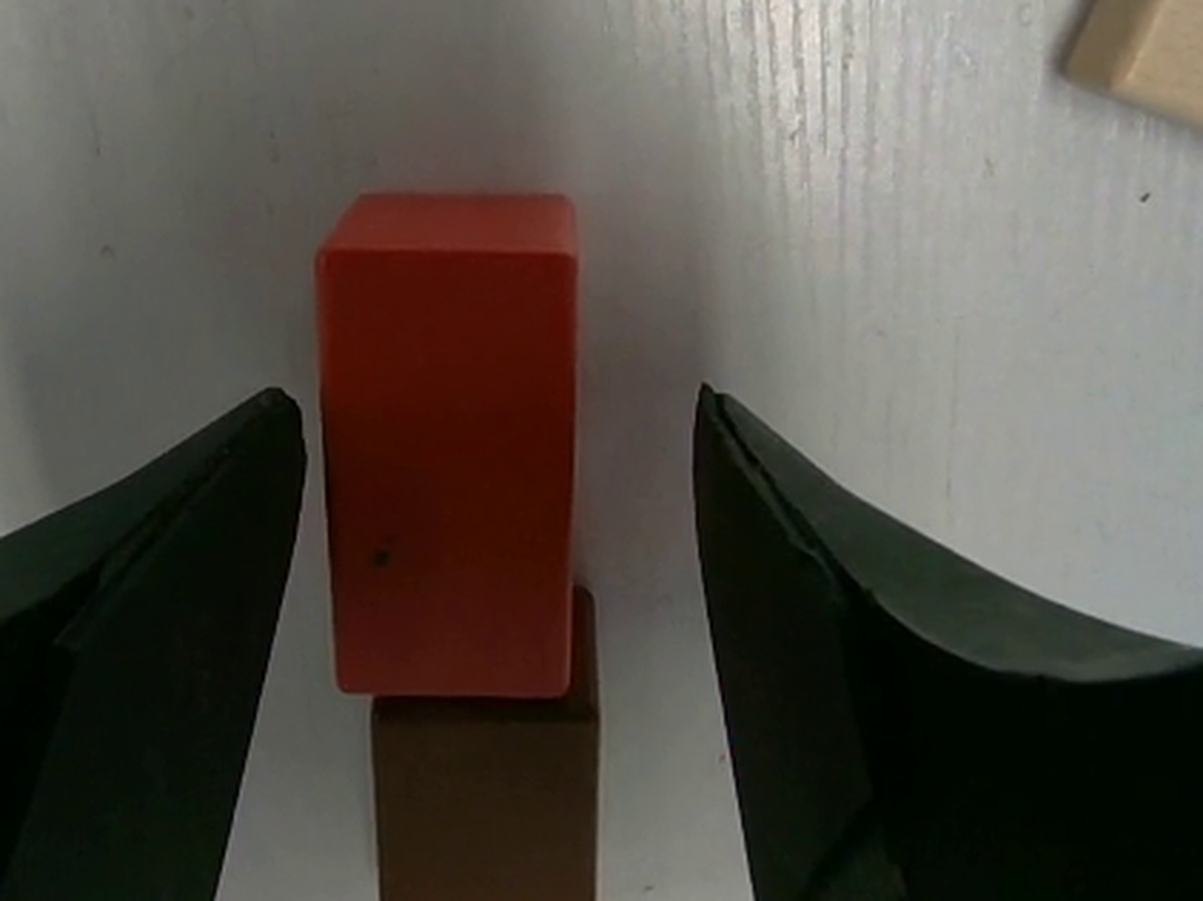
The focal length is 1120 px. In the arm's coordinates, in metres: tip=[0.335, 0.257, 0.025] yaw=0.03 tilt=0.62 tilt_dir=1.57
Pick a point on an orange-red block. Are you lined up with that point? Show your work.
Orange-red block: pixel (448, 295)
Spot straight below the gripper: (495, 415)
Offset right in the picture ≈ -0.004 m
Offset up in the picture ≈ 0.023 m
Picture right, in the arm's axes = (cos(yaw), sin(yaw)) = (cos(0.03), sin(0.03)) = (1.000, 0.030)
Picture up, in the arm's axes = (-sin(yaw), cos(yaw)) = (-0.030, 1.000)
Move = offset right * picture right + offset up * picture up = -0.004 * (1.000, 0.030) + 0.023 * (-0.030, 1.000) = (-0.005, 0.023) m
New position = tip + move = (0.335, 0.257) + (-0.005, 0.023) = (0.330, 0.280) m
Distance to move = sqrt((-0.005)^2 + 0.023^2) = 0.024 m
Lined up (within 0.02 m)? 0.024 >= 0.02, so no
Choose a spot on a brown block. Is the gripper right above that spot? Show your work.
Brown block: pixel (488, 785)
Spot straight below the gripper: (495, 415)
Offset right in the picture ≈ -0.001 m
Offset up in the picture ≈ -0.046 m
Picture right, in the arm's axes = (cos(yaw), sin(yaw)) = (cos(0.03), sin(0.03)) = (1.000, 0.030)
Picture up, in the arm's axes = (-sin(yaw), cos(yaw)) = (-0.030, 1.000)
Move = offset right * picture right + offset up * picture up = -0.001 * (1.000, 0.030) + (-0.046) * (-0.030, 1.000) = (0.000, -0.046) m
New position = tip + move = (0.335, 0.257) + (0.000, -0.046) = (0.335, 0.211) m
Distance to move = sqrt(0.000^2 + (-0.046)^2) = 0.046 m
Lined up (within 0.02 m)? 0.046 >= 0.02, so no
